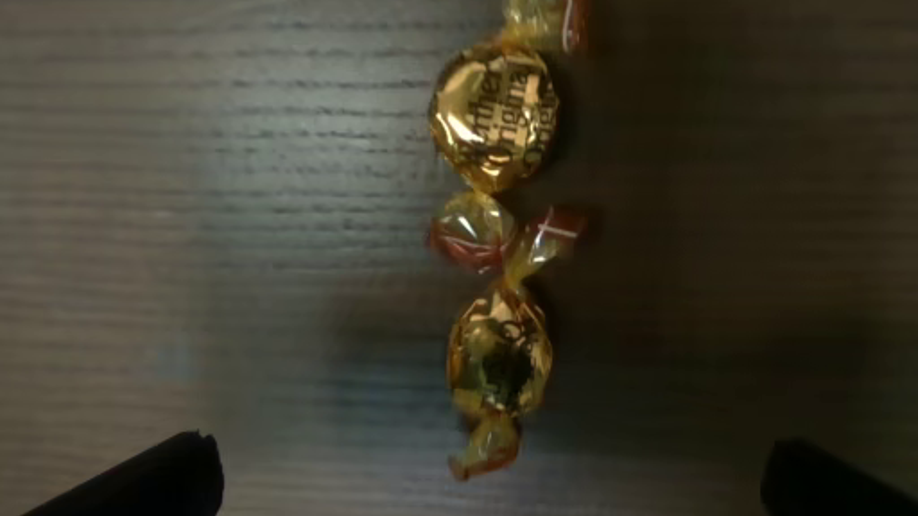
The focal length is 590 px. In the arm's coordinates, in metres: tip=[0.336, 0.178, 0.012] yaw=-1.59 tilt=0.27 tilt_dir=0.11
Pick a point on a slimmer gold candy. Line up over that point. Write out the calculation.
Slimmer gold candy: at (499, 361)
Going straight down, the gripper lands at: (502, 411)
Gap right in the image ≈ -0.001 m
Gap up in the image ≈ 0.010 m
Image right, in the arm's axes = (cos(yaw), sin(yaw)) = (cos(-1.59), sin(-1.59)) = (-0.019, -1.000)
Image up, in the arm's axes = (-sin(yaw), cos(yaw)) = (1.000, -0.019)
Move = gap right · image right + gap up · image up = -0.001 · (-0.019, -1.000) + 0.010 · (1.000, -0.019) = (0.010, 0.001) m
Goal = tip + move = (0.336, 0.178) + (0.010, 0.001) = (0.346, 0.179) m
Distance to move = √(0.010² + 0.001²) = 0.010 m
Lined up to begin with (within 0.02 m)? 0.010 < 0.02, so yes
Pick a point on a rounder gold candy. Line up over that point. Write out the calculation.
Rounder gold candy: at (497, 111)
Going straight down, the gripper lands at: (502, 411)
Gap right in the image ≈ -0.003 m
Gap up in the image ≈ 0.054 m
Image right, in the arm's axes = (cos(yaw), sin(yaw)) = (cos(-1.59), sin(-1.59)) = (-0.019, -1.000)
Image up, in the arm's axes = (-sin(yaw), cos(yaw)) = (1.000, -0.019)
Move = gap right · image right + gap up · image up = -0.003 · (-0.019, -1.000) + 0.054 · (1.000, -0.019) = (0.054, 0.002) m
Goal = tip + move = (0.336, 0.178) + (0.054, 0.002) = (0.390, 0.180) m
Distance to move = √(0.054² + 0.002²) = 0.054 m
Lined up to begin with (within 0.02 m)? 0.054 ≥ 0.02, so no
